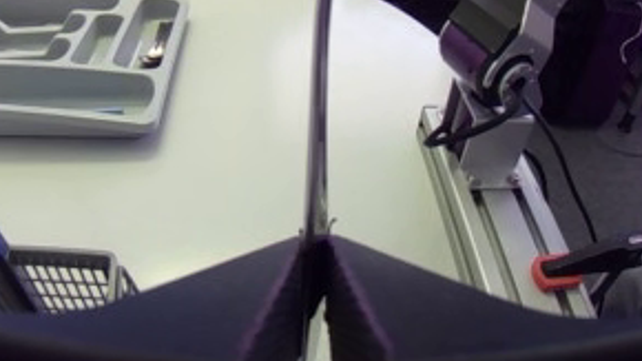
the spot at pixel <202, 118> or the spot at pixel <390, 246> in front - The spot at pixel <390, 246>.
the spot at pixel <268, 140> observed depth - 19.8 in.
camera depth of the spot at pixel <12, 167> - 17.3 in.
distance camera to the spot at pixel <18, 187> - 16.6 in.
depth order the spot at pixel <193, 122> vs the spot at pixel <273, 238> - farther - The spot at pixel <193, 122>.
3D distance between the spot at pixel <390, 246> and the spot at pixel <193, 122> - 9.5 in.
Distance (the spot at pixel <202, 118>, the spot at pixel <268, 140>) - 3.1 in.
